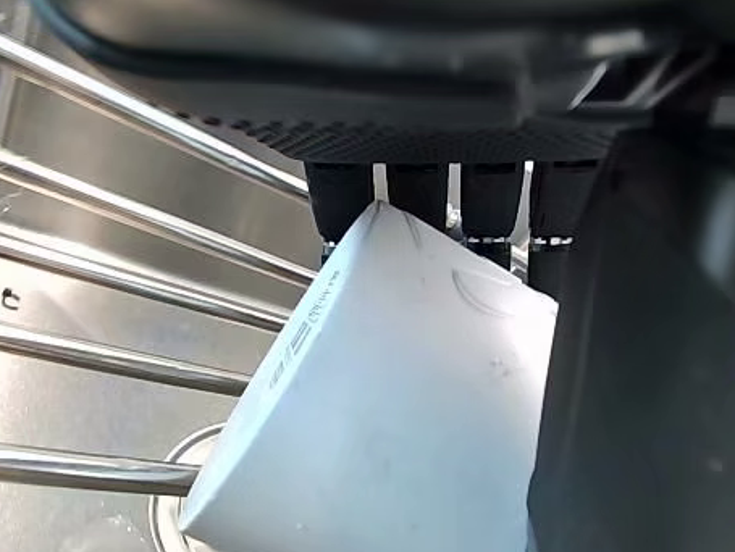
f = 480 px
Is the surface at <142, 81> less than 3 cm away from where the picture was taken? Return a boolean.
False
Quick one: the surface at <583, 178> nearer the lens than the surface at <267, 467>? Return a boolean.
False
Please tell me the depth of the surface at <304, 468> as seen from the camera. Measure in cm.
7.1
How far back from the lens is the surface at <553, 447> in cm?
6.0
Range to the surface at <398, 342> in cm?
7.6
